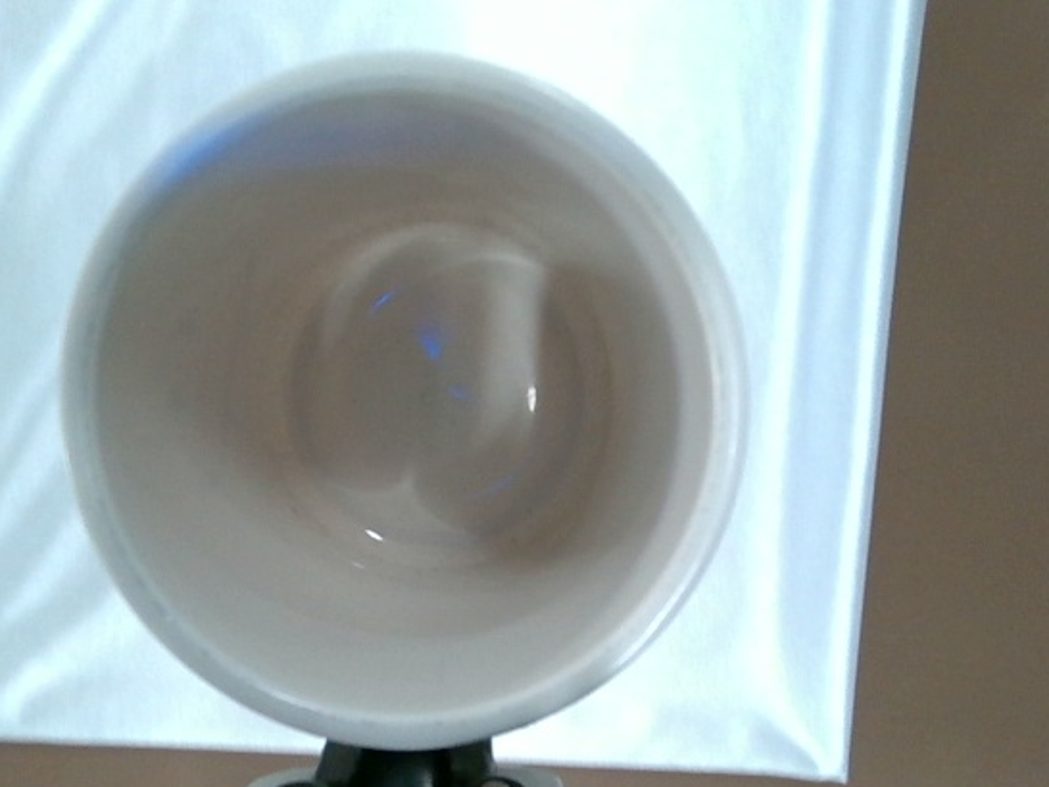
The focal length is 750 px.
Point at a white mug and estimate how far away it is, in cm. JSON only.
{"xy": [406, 402], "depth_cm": 19.3}
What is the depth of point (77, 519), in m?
0.31
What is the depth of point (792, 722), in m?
0.34
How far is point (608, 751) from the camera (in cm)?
33.7
